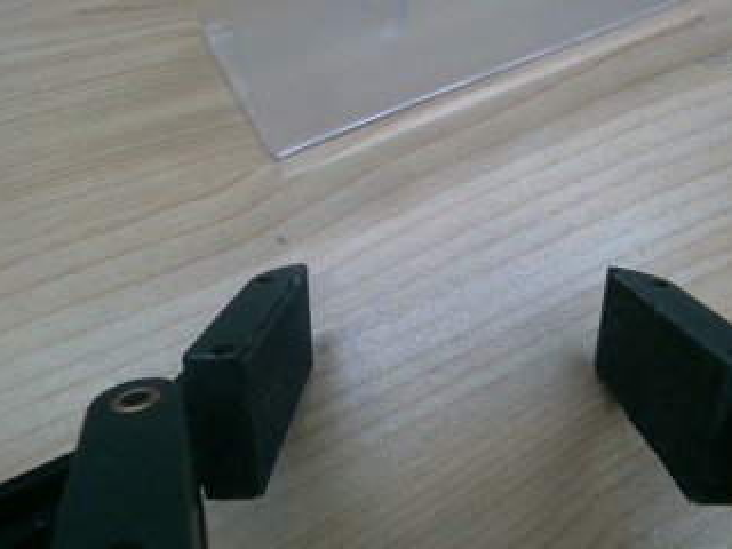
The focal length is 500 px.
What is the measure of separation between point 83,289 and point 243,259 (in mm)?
38

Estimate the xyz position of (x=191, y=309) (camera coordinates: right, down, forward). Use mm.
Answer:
(-40, 8, 118)

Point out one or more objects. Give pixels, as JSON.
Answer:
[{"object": "clear plastic rack", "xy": [401, 56]}]

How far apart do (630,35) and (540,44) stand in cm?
3.1

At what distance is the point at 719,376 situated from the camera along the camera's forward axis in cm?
5.9

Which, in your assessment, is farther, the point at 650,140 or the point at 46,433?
the point at 650,140

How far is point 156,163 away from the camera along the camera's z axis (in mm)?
141

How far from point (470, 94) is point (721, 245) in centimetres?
8.0

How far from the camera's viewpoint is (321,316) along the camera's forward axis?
0.11 m

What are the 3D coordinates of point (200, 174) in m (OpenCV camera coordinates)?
(-0.044, -0.027, 0.138)

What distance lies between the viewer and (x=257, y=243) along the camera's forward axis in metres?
0.13

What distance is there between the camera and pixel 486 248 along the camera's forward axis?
0.12 m

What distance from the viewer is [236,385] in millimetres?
65

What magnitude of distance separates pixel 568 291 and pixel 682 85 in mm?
85

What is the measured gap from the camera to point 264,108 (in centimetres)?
14.8

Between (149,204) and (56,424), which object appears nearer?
(56,424)

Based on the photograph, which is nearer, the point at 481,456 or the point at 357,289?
the point at 481,456

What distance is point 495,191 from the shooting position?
0.13 metres
